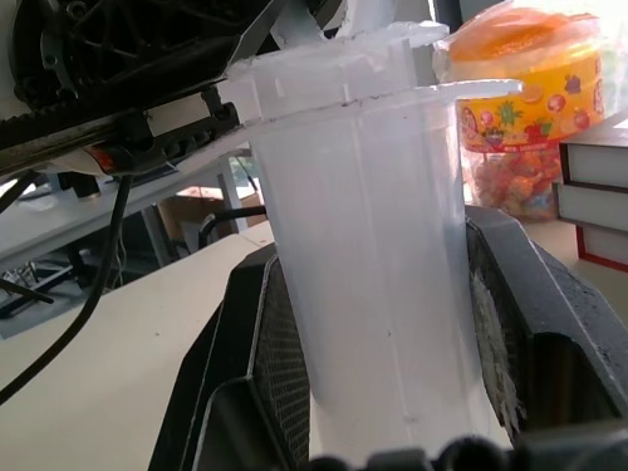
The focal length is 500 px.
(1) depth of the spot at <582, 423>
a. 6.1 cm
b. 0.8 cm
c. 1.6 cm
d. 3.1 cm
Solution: a
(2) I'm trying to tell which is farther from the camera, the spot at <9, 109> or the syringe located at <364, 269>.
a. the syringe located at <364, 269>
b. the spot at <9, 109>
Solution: b
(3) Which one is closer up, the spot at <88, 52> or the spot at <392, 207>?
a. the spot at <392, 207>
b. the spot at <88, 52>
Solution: a
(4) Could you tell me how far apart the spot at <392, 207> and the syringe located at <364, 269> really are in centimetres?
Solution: 1.1 cm
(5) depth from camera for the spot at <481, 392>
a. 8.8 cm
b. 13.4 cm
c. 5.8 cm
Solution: a
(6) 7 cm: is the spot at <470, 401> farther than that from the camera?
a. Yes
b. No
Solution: a
